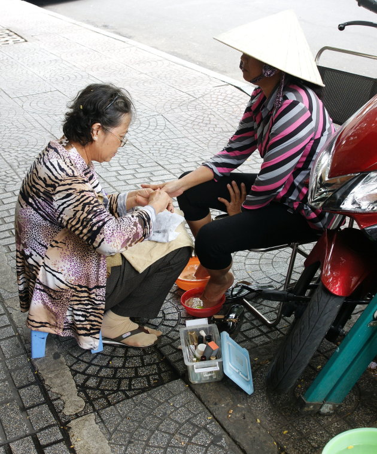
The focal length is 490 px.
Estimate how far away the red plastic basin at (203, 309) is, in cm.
284.0
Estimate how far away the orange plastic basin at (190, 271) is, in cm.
310.2
